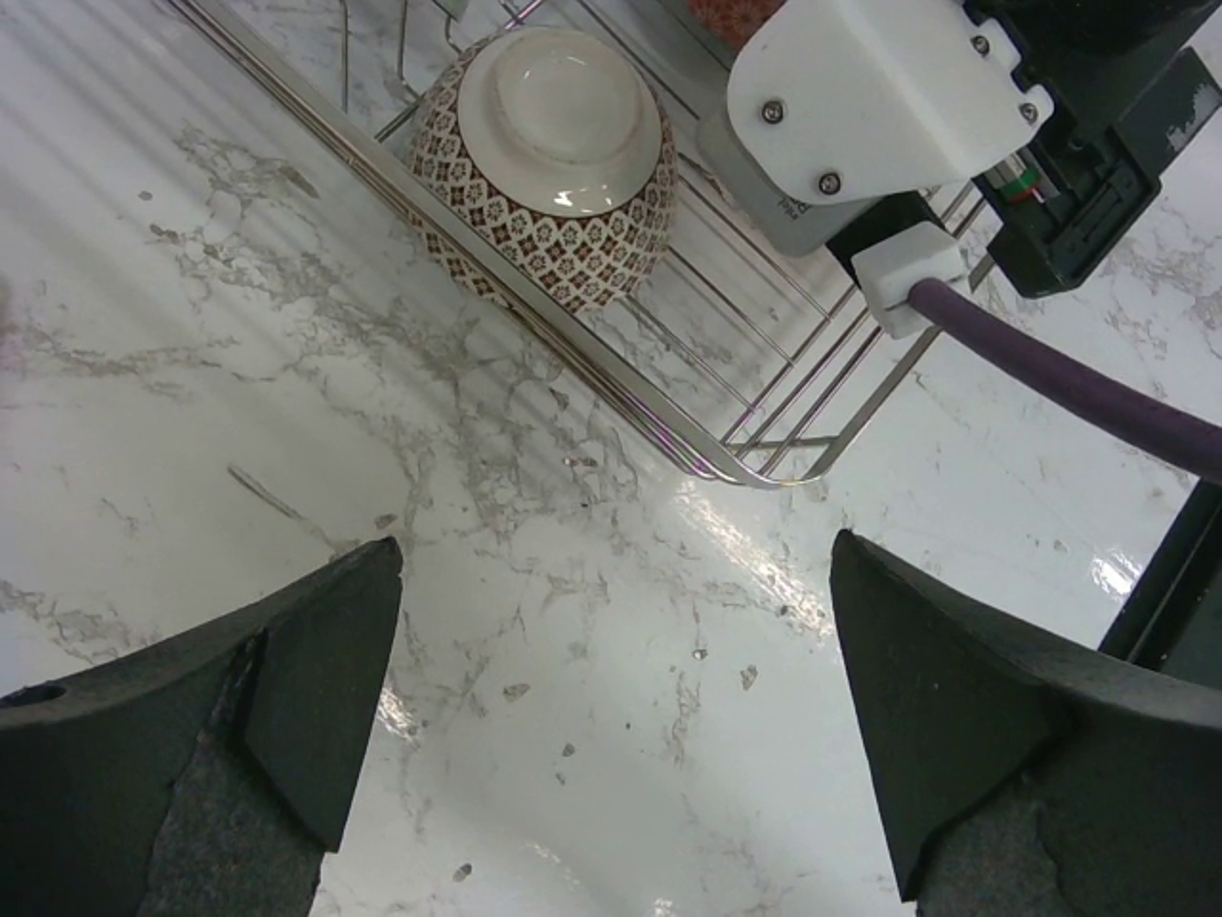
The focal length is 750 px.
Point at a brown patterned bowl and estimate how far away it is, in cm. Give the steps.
Position in the image: (545, 144)
Opposite edges: (455, 61), (665, 245)
Size in the image = sqrt((665 - 455)^2 + (245 - 61)^2) = 279 px
Real size: about 10.2 cm
Distance from the camera = focal length * real size / size in the image = 750 * 10.2 / 279 = 27.4 cm
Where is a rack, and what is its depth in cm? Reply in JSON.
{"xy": [812, 362], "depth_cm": 36.4}
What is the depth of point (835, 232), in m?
0.173
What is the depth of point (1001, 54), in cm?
17.8
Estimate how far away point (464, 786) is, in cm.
30.5
